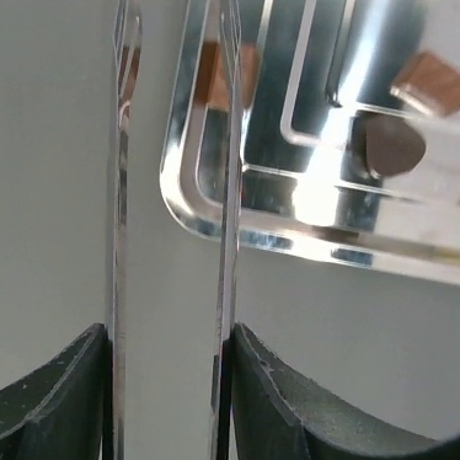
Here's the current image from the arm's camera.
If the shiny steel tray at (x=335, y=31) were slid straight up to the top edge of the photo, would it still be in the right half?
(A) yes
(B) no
A

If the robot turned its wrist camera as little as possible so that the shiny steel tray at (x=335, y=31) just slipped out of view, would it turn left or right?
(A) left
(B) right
A

